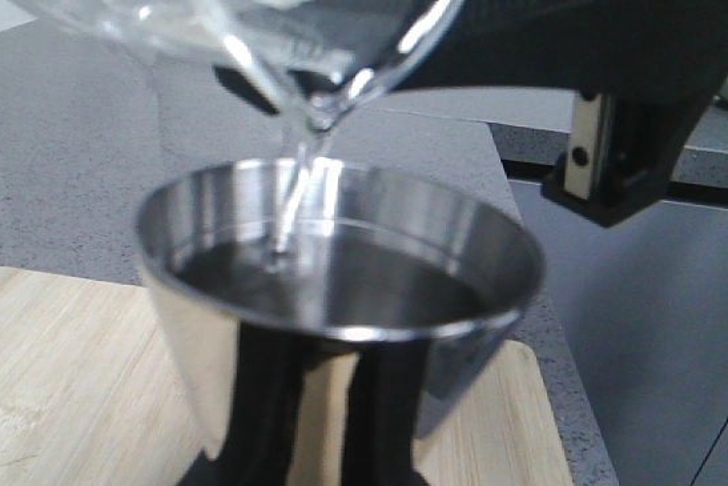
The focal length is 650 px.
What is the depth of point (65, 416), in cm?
25.6
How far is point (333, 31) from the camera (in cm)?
8.8
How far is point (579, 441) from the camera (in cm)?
30.0
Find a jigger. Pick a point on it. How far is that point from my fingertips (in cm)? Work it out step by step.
Where the fingertips would meet: pixel (300, 479), depth ~ 11.6 cm
Jigger: pixel (324, 353), depth ~ 6.2 cm
Ahead = object depth - fingertip depth = 6.2 - 11.6 = -5.4 cm
Right of the fingertips ~ 0.2 cm
Down from the fingertips ~ -2.7 cm
Straight-line distance = sqrt(ahead**2 + right**2 + down**2) = sqrt((-5.4)**2 + 0.2**2 + (-2.7)**2) = 6.0 cm
